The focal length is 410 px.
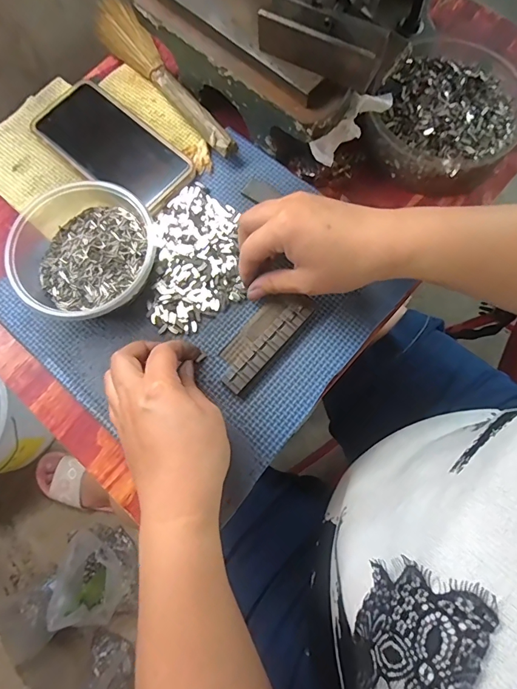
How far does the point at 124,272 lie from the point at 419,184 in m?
0.270

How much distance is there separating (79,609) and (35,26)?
3.140 feet

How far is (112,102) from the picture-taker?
394 millimetres

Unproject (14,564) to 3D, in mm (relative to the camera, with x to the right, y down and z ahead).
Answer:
(-531, 479, 890)

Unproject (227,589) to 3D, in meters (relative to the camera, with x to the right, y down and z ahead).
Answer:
(-0.020, 0.161, 0.268)

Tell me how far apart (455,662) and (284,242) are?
238 millimetres

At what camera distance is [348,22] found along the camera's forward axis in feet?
0.948

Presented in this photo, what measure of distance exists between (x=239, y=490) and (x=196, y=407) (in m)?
0.085

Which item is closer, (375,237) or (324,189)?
(375,237)

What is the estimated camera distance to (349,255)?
0.896 feet

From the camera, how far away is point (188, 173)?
0.374 metres

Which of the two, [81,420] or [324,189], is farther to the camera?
[324,189]

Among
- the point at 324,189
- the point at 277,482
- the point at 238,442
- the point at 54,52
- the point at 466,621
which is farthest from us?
the point at 54,52

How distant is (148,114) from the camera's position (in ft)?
1.322

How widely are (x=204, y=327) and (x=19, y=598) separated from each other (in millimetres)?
847

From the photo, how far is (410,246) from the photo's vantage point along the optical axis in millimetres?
270

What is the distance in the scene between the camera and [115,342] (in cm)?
34.1

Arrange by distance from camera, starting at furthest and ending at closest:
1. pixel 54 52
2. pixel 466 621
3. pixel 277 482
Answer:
pixel 54 52
pixel 277 482
pixel 466 621

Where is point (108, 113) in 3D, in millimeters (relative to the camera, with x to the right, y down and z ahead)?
(-142, -219, 388)

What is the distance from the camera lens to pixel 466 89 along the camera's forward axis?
0.364 m

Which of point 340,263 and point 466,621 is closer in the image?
point 466,621

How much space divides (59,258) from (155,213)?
9.2cm

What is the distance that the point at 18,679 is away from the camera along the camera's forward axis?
2.411 feet
